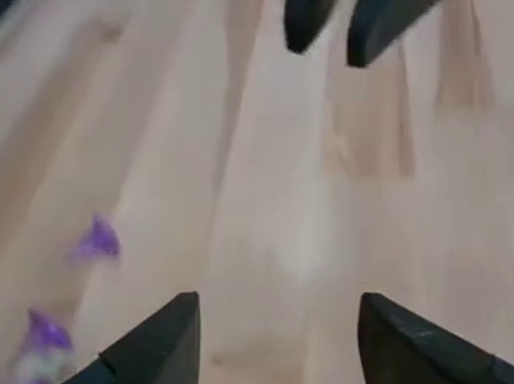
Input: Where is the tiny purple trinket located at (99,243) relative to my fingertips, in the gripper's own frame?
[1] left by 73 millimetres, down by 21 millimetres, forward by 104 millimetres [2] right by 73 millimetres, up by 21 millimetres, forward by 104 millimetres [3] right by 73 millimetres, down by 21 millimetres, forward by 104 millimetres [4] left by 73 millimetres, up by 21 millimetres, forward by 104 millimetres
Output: [1]
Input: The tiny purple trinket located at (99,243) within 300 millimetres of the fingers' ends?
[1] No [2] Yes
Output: [2]
